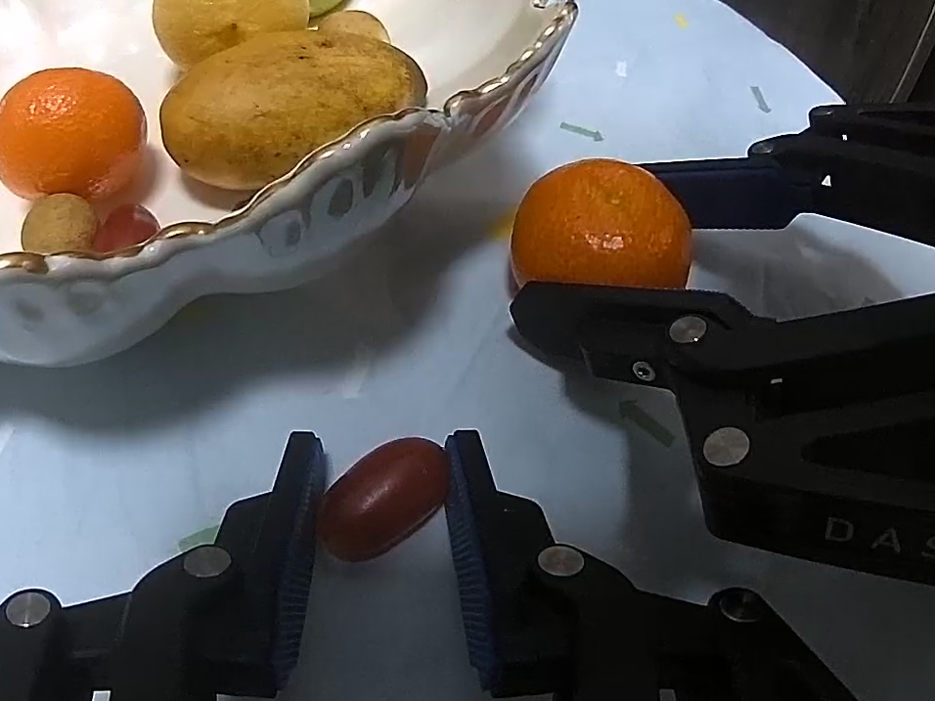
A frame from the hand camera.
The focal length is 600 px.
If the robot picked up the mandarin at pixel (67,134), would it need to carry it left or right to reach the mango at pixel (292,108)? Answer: Right
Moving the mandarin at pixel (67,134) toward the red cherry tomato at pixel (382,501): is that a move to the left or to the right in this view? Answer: Right
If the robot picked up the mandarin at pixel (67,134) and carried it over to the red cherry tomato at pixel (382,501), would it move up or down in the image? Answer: Down
